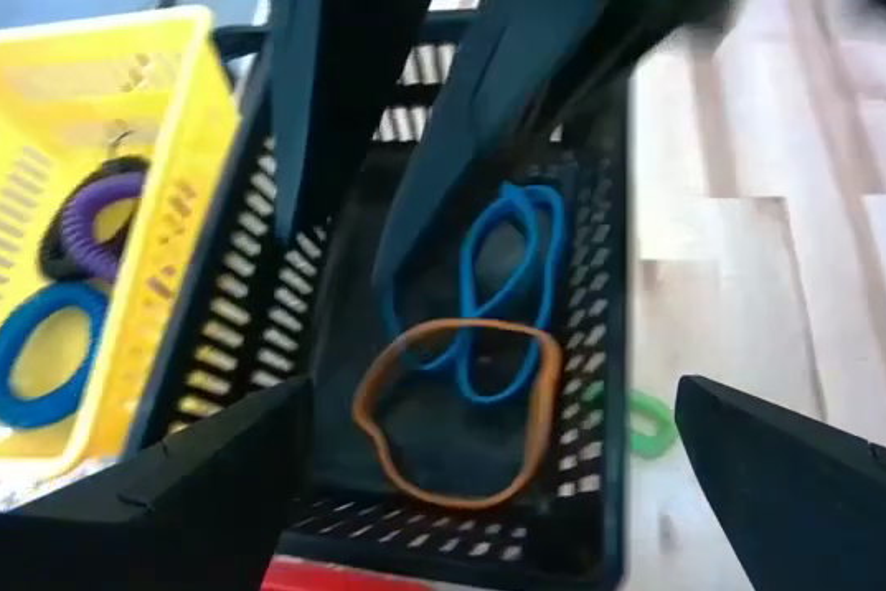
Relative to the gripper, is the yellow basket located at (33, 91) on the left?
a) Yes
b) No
a
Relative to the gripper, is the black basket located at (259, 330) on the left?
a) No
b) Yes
b
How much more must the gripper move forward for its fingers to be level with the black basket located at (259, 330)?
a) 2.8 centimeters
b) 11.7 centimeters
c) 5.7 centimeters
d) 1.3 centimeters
c
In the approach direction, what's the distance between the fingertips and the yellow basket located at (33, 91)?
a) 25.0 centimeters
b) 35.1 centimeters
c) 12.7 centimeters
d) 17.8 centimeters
c
